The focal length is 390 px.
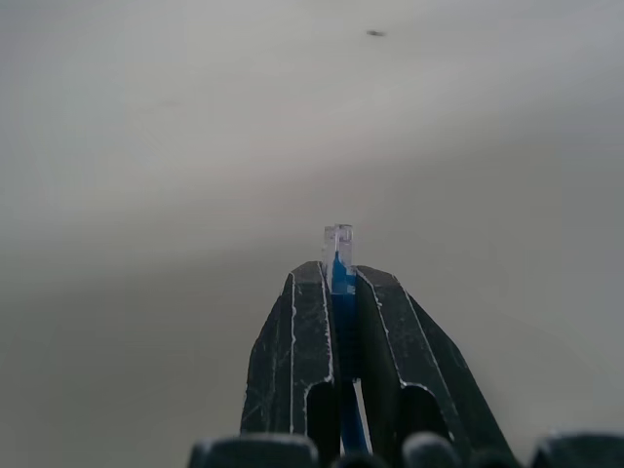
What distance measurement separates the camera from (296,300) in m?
0.074

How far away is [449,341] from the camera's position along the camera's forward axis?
2.59 inches

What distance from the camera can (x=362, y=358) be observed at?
77 mm

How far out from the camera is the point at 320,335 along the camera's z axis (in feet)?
0.213

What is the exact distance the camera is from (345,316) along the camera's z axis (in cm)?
8.1

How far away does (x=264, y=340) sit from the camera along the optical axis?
68mm

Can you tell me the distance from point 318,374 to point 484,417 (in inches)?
1.01

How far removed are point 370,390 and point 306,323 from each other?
1.8 centimetres

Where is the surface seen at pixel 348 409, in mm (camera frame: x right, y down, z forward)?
(8, 35, 76)

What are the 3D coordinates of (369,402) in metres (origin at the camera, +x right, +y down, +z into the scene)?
(0.012, 0.032, 0.072)

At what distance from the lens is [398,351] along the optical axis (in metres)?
0.062

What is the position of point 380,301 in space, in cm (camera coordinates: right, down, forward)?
(1.4, 1.3, 7.2)

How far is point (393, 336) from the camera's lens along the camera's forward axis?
6.4cm

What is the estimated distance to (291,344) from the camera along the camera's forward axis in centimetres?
6.3
